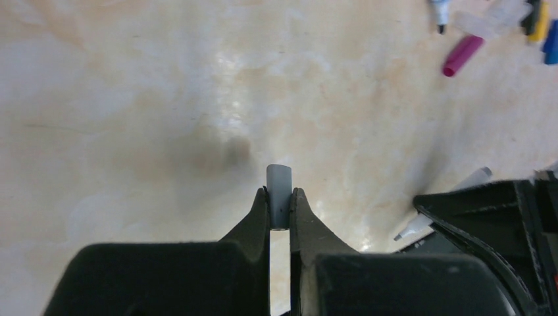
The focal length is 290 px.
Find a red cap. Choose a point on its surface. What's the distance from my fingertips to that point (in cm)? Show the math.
Where the fingertips would meet: at (283, 195), depth ≈ 14.9 cm
Red cap: at (470, 44), depth ≈ 23.0 cm
Ahead = object depth - fingertip depth = 23.0 - 14.9 = 8.1 cm
Right of the fingertips ≈ 15.2 cm
Down from the fingertips ≈ -11.2 cm
Distance = sqrt(ahead^2 + right^2 + down^2) = sqrt(8.1^2 + 15.2^2 + (-11.2)^2) = 20.5 cm
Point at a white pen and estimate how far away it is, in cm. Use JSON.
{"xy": [479, 177], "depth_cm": 26.6}
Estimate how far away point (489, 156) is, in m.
0.35
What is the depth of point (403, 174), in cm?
24.9
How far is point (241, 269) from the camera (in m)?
0.04
